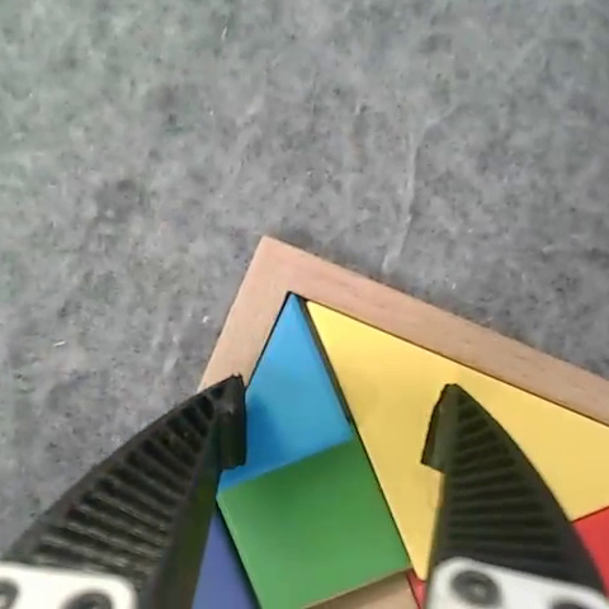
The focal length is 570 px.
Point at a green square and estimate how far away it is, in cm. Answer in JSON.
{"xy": [311, 525], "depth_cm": 13.3}
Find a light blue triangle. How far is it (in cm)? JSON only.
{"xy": [294, 412], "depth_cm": 13.3}
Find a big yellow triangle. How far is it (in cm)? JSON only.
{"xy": [590, 463], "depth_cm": 13.0}
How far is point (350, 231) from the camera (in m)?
0.144
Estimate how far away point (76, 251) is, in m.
0.144
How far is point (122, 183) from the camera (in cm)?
14.4
